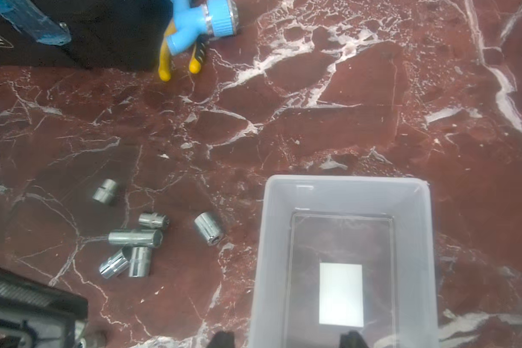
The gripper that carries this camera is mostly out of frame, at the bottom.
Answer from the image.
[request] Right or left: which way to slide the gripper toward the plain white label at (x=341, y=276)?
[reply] My answer: right.
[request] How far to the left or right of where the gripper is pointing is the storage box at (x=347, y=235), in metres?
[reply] 0.054 m right to line up with the storage box at (x=347, y=235).
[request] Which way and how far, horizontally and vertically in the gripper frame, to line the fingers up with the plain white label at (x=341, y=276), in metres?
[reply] To center the plain white label at (x=341, y=276) on the tool axis, the gripper moves 0.047 m right and 0.090 m down.
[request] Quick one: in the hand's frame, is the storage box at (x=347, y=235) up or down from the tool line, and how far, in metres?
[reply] The gripper's vertical error to the storage box at (x=347, y=235), expressed in its own frame, is 0.067 m down.
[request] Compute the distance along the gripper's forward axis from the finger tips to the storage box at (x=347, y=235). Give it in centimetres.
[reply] The storage box at (x=347, y=235): 14.7 cm.
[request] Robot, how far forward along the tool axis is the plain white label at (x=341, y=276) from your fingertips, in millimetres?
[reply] 124 mm from the fingertips.
